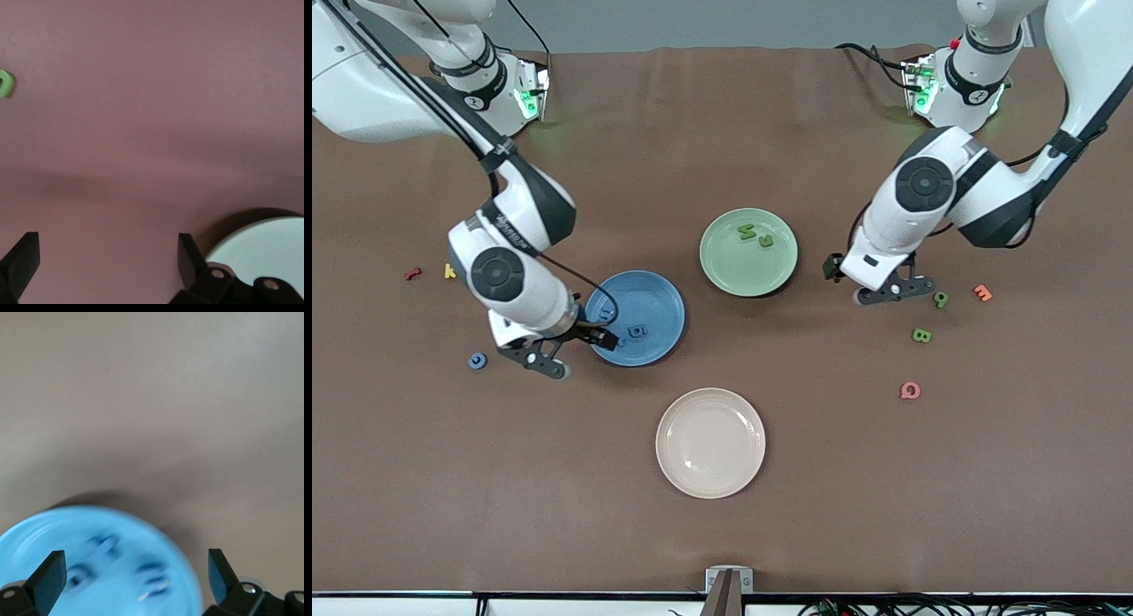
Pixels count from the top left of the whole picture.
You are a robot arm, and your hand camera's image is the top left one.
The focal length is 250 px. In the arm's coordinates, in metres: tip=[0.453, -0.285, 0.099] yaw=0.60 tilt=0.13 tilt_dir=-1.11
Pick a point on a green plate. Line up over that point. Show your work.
Green plate: at (280, 252)
Spot straight below the gripper: (115, 190)
Error right in the image ≈ 0.190 m
Error up in the image ≈ -0.080 m
Image right, in the arm's axes = (cos(yaw), sin(yaw)) = (cos(0.60), sin(0.60)) = (0.825, 0.565)
Image up, in the arm's axes = (-sin(yaw), cos(yaw)) = (-0.565, 0.825)
Move = error right · image right + error up · image up = 0.190 · (0.825, 0.565) + (-0.080) · (-0.565, 0.825) = (0.202, 0.041) m
New position = tip + move = (0.453, -0.285) + (0.202, 0.041) = (0.655, -0.244) m
Length of the move = √(0.202² + 0.041²) = 0.206 m
Lined up before moving (within 0.02 m)? 0.206 ≥ 0.02, so no
